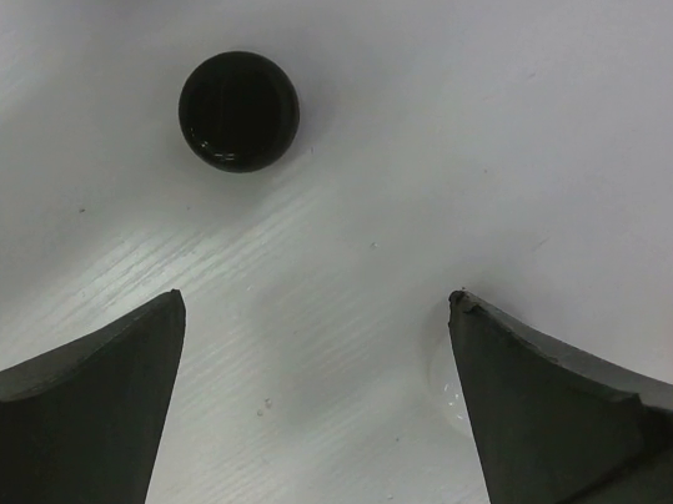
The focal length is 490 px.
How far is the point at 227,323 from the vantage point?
0.208 metres

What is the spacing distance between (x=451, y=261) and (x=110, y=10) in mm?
184

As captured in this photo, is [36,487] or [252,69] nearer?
[36,487]

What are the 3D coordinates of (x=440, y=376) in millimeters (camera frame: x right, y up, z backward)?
(44, -53, -208)

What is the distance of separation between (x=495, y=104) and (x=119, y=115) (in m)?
0.162

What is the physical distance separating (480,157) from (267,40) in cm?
10.4

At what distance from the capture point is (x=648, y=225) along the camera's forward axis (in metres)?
0.209

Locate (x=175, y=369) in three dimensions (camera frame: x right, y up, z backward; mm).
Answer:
(-47, -34, -140)

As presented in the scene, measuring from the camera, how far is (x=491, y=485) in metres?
0.117

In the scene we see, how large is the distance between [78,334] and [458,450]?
0.171m

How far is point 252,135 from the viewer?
0.623ft

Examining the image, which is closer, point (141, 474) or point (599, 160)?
point (141, 474)

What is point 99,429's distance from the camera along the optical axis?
0.091m

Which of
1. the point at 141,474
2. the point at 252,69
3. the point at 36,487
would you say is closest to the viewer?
the point at 36,487

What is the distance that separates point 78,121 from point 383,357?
0.167 m

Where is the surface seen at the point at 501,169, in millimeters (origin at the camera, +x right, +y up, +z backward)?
(70, 35, -208)

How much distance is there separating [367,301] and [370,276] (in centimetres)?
1.1

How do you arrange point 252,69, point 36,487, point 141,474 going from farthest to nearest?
point 252,69 → point 141,474 → point 36,487

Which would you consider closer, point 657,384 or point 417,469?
point 657,384

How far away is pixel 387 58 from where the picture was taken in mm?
208

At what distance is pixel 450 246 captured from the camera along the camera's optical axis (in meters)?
0.208

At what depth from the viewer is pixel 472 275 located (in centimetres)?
20.8

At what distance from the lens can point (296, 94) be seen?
207 mm
